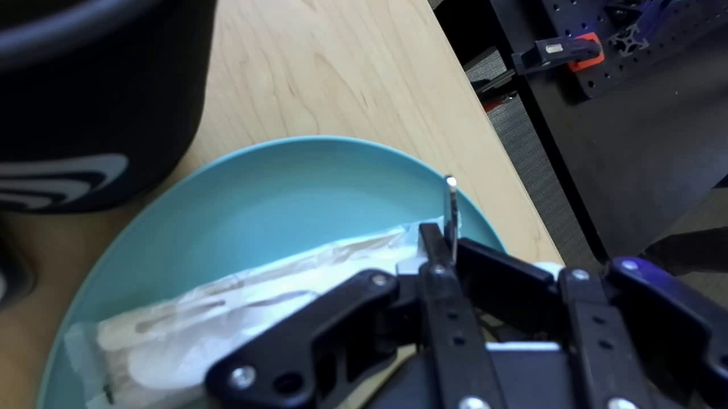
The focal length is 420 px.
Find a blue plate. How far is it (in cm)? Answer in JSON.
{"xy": [302, 192], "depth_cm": 24.2}
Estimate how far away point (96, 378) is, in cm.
18.1
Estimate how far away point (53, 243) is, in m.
0.193
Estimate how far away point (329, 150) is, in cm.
24.3
